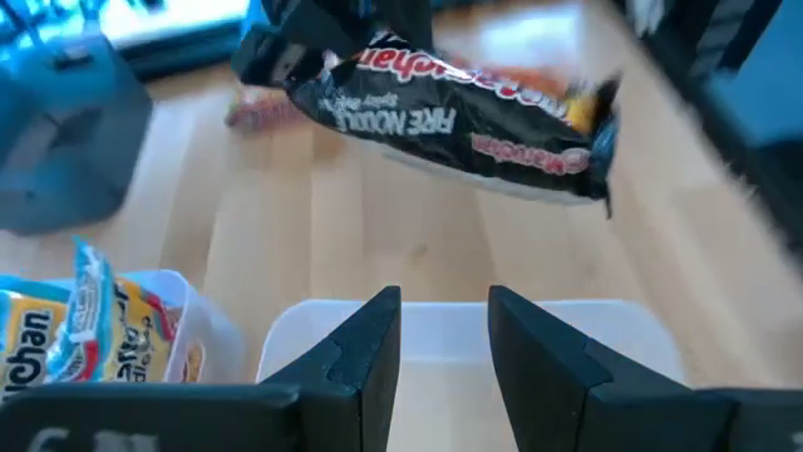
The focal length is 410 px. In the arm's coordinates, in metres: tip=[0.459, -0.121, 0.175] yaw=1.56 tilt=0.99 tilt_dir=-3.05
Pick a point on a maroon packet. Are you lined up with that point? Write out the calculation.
Maroon packet: at (464, 119)
Where the gripper would land if lowered straight down: (467, 427)
Offset right in the picture ≈ 0.013 m
Offset up in the picture ≈ 0.089 m
Picture right, in the arm's axes = (cos(yaw), sin(yaw)) = (cos(1.56), sin(1.56)) = (0.011, 1.000)
Picture up, in the arm's axes = (-sin(yaw), cos(yaw)) = (-1.000, 0.011)
Move = offset right · picture right + offset up · picture up = 0.013 · (0.011, 1.000) + 0.089 · (-1.000, 0.011) = (-0.089, 0.014) m
Goal = tip + move = (0.459, -0.121) + (-0.089, 0.014) = (0.370, -0.107) m
Distance to move = √((-0.089)² + 0.014²) = 0.090 m
Lined up (within 0.02 m)? 0.090 ≥ 0.02, so no
